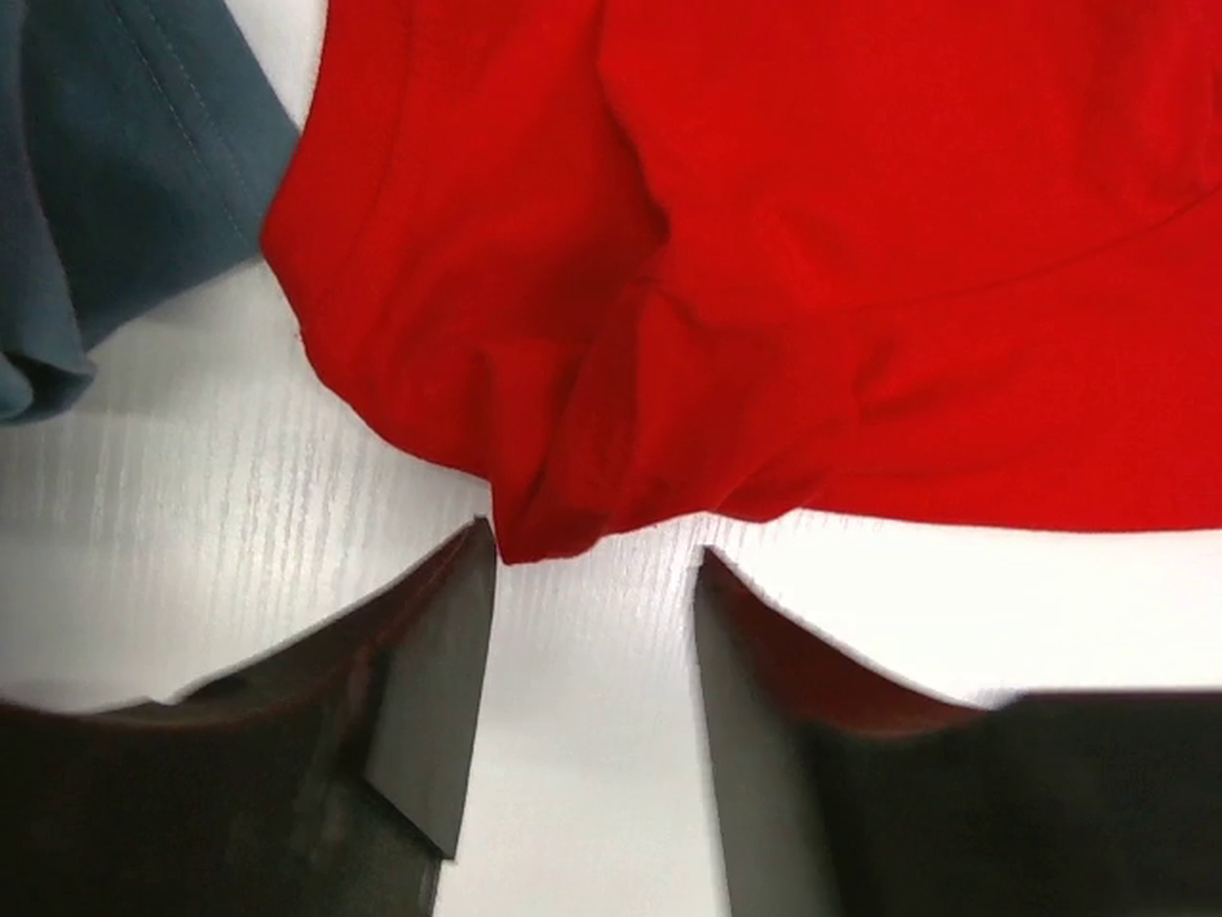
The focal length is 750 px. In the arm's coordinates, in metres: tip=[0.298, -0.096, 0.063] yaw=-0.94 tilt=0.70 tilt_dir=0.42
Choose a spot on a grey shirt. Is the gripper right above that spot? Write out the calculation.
Grey shirt: at (115, 172)
Going straight down, the gripper lands at: (571, 532)
Gap right in the picture ≈ -0.096 m
Gap up in the picture ≈ 0.079 m
Picture right, in the arm's axes = (cos(yaw), sin(yaw)) = (cos(-0.94), sin(-0.94)) = (0.590, -0.808)
Picture up, in the arm's axes = (-sin(yaw), cos(yaw)) = (0.808, 0.590)
Move = gap right * picture right + gap up * picture up = -0.096 * (0.590, -0.808) + 0.079 * (0.808, 0.590) = (0.007, 0.124) m
Goal = tip + move = (0.298, -0.096) + (0.007, 0.124) = (0.305, 0.028) m
Distance to move = sqrt(0.007^2 + 0.124^2) = 0.124 m
Lined up (within 0.02 m)? 0.124 >= 0.02, so no
